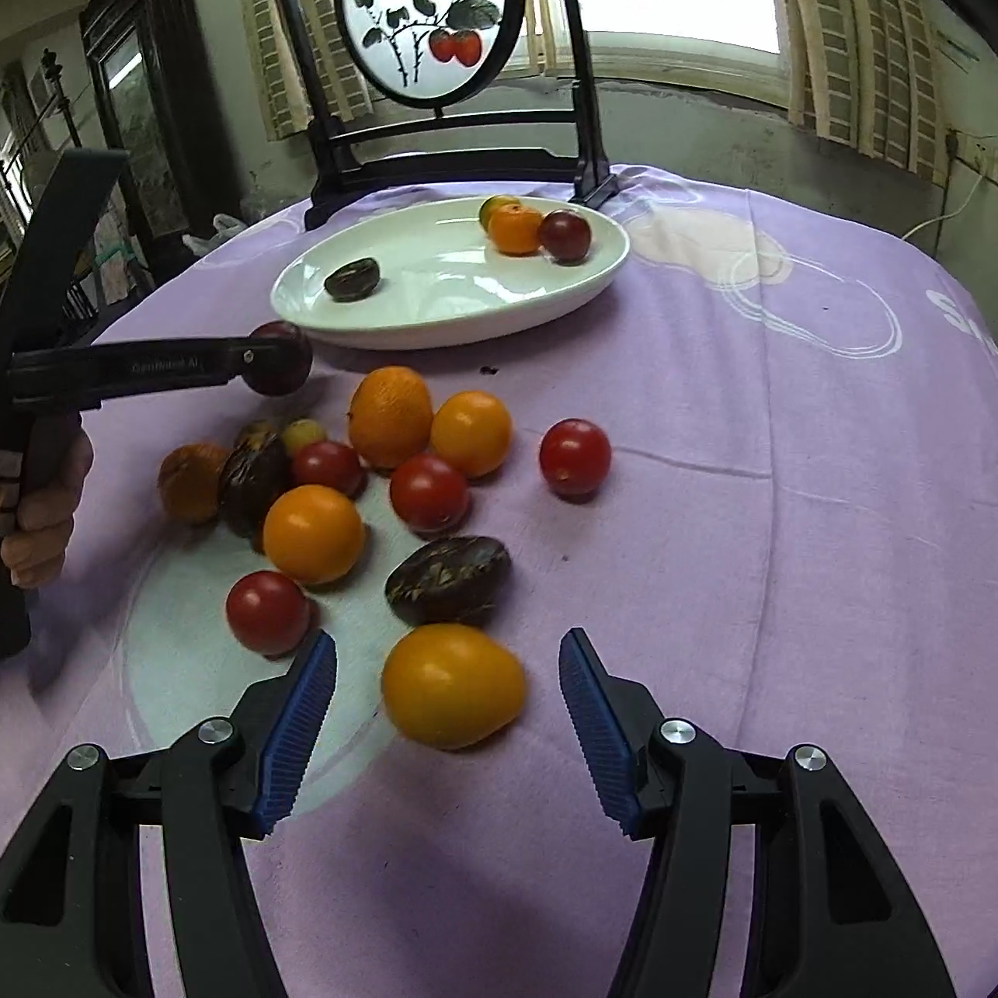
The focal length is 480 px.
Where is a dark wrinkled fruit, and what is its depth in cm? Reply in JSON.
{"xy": [453, 578], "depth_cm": 14.0}
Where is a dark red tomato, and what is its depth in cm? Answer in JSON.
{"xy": [573, 456], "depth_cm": 17.4}
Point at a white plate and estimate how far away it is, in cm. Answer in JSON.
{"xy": [444, 291], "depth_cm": 30.7}
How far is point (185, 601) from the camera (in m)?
0.19
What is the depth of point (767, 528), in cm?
16.0
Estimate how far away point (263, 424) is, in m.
0.23
